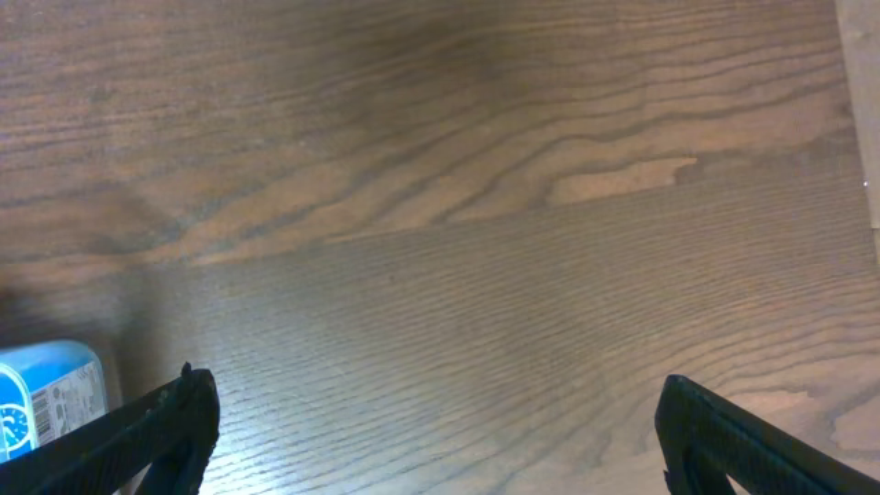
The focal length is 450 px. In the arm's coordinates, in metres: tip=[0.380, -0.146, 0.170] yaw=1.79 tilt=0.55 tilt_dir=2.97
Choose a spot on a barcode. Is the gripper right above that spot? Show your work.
Barcode: at (41, 399)
Where the gripper would land: (370, 325)
Gap right in the image: about -0.147 m
Gap up in the image: about -0.026 m
Image right, in the arm's axes = (cos(yaw), sin(yaw)) = (cos(1.79), sin(1.79)) = (-0.217, 0.976)
Image up, in the arm's axes = (-sin(yaw), cos(yaw)) = (-0.976, -0.217)
Move = gap right * image right + gap up * image up = -0.147 * (-0.217, 0.976) + (-0.026) * (-0.976, -0.217) = (0.057, -0.138) m
New position = tip + move = (0.380, -0.146) + (0.057, -0.138) = (0.437, -0.284) m
Distance to move = sqrt(0.057^2 + (-0.138)^2) = 0.149 m
Lined up (within 0.02 m)? 0.149 >= 0.02, so no
